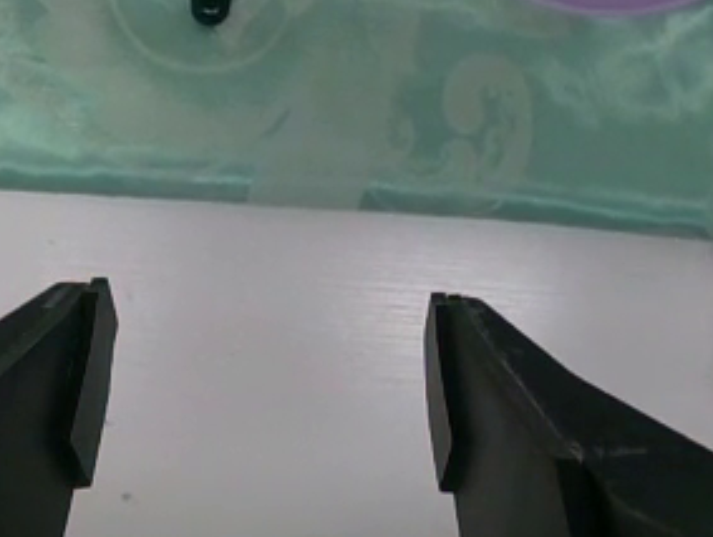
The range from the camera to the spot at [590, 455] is 9 cm.
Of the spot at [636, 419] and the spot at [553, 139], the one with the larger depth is the spot at [553, 139].
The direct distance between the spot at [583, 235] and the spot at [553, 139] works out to 5 cm.
